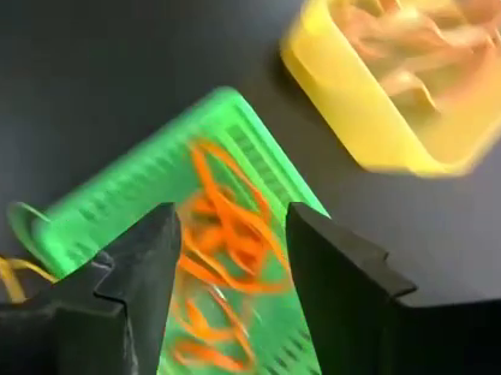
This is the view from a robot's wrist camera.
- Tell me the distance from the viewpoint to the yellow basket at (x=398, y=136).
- Around 8.3 inches.
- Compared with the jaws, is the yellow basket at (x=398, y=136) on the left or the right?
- I'm going with right.
